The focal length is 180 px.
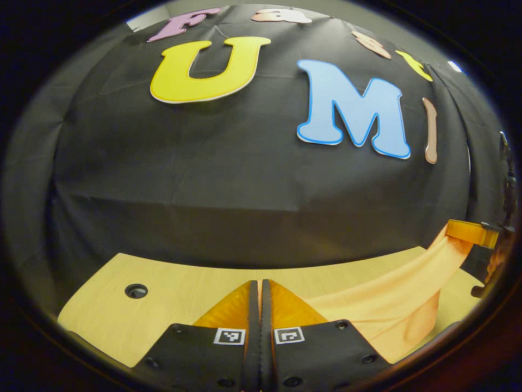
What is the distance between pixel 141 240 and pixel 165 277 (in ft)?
0.514

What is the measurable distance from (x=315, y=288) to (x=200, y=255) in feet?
1.061

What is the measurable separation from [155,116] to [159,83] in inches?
5.14

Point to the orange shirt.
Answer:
(389, 294)

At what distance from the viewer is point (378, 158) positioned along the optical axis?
411mm

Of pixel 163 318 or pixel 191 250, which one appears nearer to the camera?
pixel 163 318

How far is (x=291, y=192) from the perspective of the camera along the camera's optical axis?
1.370 feet

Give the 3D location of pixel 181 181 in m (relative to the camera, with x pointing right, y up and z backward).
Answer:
(-0.195, 0.041, -0.394)

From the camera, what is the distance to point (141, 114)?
1.155 feet

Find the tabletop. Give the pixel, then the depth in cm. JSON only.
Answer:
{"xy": [172, 283], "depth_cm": 33.1}

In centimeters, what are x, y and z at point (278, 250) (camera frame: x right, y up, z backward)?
(4.8, -16.5, -44.1)

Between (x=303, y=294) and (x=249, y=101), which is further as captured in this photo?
(x=249, y=101)

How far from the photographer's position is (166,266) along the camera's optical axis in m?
0.399

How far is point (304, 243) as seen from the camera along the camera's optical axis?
442 millimetres

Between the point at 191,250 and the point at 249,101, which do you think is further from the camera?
the point at 191,250

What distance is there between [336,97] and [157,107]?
49.4cm

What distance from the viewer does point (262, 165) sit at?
411mm

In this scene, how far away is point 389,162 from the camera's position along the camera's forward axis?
41.3 centimetres

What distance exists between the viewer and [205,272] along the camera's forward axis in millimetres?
398
